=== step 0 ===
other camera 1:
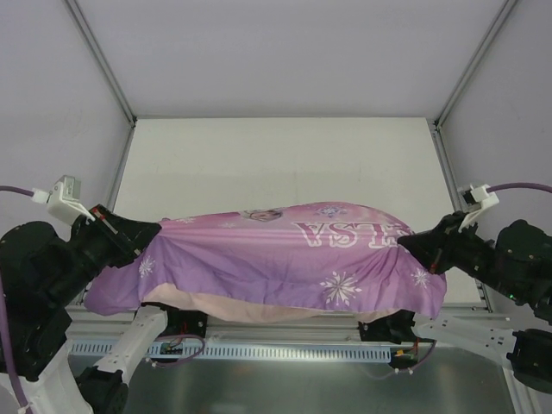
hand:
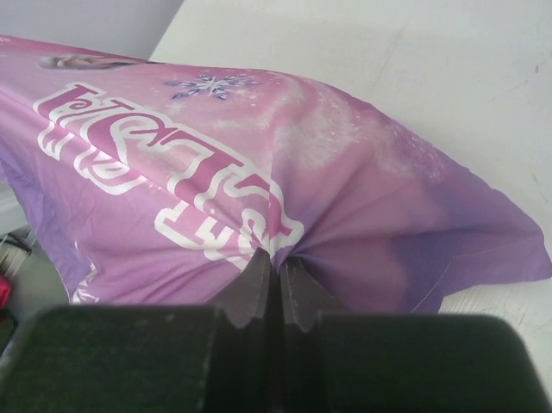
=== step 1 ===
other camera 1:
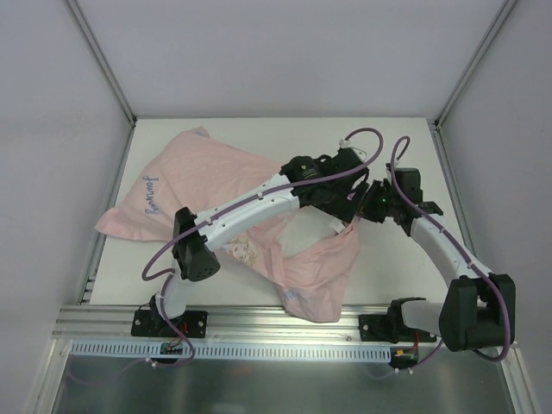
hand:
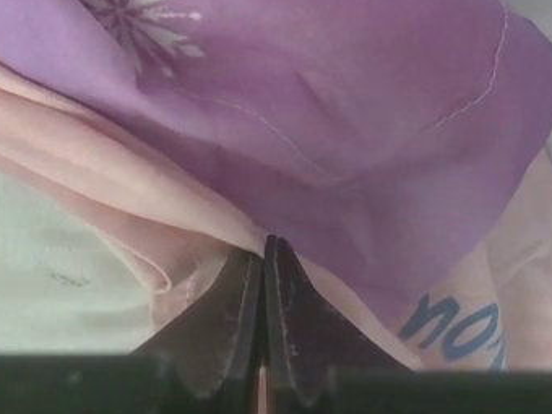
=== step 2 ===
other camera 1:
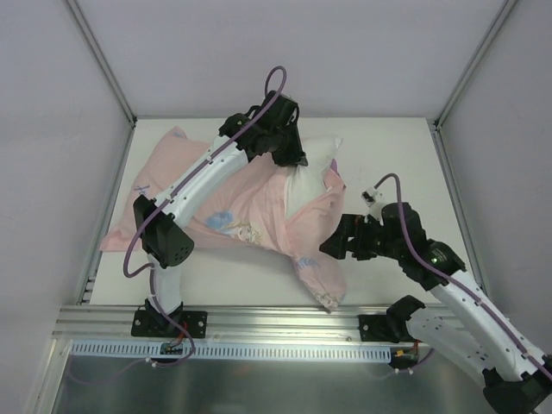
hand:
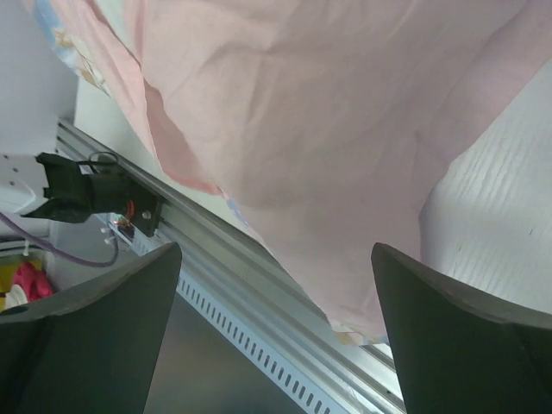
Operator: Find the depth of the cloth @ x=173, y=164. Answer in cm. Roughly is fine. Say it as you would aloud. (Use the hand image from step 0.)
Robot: Sixteen centimetres
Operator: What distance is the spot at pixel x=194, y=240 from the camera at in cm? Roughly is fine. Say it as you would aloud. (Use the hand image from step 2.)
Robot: Forty-six centimetres
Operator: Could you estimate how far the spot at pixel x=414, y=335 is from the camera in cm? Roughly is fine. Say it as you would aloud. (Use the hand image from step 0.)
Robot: Three centimetres
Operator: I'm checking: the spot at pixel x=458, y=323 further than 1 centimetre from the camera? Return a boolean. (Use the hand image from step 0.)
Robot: True
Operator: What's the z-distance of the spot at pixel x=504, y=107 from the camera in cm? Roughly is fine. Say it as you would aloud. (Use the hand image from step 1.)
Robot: Eighteen centimetres
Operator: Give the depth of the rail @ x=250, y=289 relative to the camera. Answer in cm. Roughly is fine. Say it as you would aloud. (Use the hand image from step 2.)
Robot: Forty-one centimetres
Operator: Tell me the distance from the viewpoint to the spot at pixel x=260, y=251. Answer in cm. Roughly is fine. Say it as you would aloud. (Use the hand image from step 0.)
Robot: Thirteen centimetres
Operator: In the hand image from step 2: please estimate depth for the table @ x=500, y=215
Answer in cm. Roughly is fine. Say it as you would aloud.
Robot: Twenty-six centimetres
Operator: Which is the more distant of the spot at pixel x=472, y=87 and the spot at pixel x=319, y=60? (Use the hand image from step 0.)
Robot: The spot at pixel x=319, y=60
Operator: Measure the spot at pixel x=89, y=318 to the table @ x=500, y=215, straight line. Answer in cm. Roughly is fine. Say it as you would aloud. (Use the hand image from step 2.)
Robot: Twenty-nine centimetres
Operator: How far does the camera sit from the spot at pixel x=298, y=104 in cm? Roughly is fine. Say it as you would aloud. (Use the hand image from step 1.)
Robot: Seventeen centimetres
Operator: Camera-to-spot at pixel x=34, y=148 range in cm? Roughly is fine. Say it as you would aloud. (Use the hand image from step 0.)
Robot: Twenty centimetres
